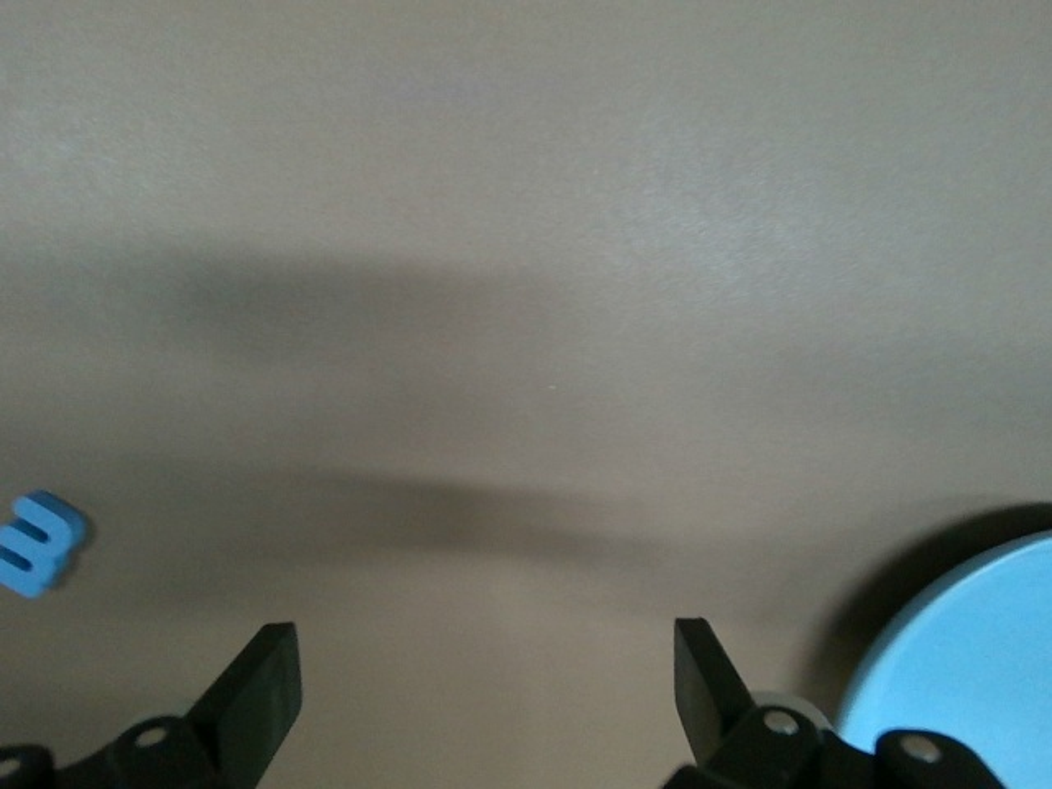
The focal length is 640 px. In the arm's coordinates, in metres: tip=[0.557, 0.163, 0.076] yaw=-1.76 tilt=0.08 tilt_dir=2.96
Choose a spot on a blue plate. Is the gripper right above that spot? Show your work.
Blue plate: at (970, 674)
Going straight down, the gripper lands at: (498, 512)
Offset right in the image ≈ 0.188 m
Offset up in the image ≈ -0.073 m
Image right, in the arm's axes = (cos(yaw), sin(yaw)) = (cos(-1.76), sin(-1.76)) = (-0.188, -0.982)
Image up, in the arm's axes = (-sin(yaw), cos(yaw)) = (0.982, -0.188)
Move = offset right × image right + offset up × image up = 0.188 × (-0.188, -0.982) + (-0.073) × (0.982, -0.188) = (-0.107, -0.171) m
Target = tip + move = (0.557, 0.163) + (-0.107, -0.171) = (0.450, -0.008) m
Length of the move = √((-0.107)² + (-0.171)²) = 0.202 m
Lined up (within 0.02 m)? 0.202 ≥ 0.02, so no
